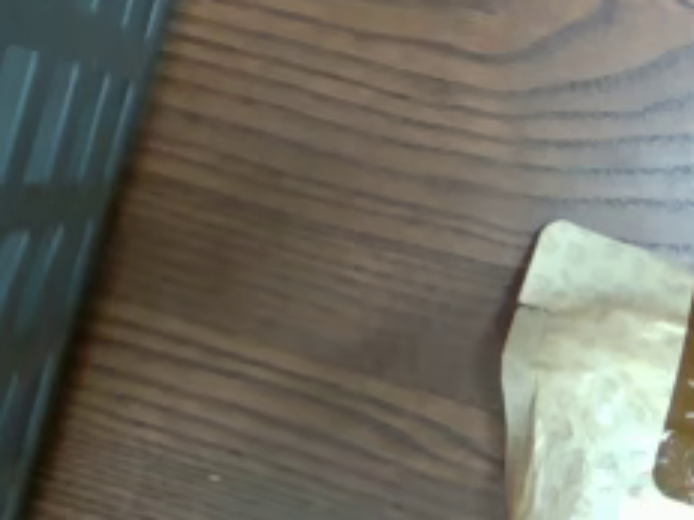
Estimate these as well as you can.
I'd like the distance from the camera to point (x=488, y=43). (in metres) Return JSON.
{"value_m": 0.274}
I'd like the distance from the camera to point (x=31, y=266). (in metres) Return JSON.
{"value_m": 0.237}
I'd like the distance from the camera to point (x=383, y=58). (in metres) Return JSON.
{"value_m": 0.279}
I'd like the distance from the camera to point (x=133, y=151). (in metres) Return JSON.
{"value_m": 0.293}
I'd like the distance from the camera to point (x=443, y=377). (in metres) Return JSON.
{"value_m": 0.282}
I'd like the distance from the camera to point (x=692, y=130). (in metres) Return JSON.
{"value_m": 0.267}
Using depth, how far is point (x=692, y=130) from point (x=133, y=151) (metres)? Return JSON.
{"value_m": 0.162}
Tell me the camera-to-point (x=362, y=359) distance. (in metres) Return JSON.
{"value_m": 0.285}
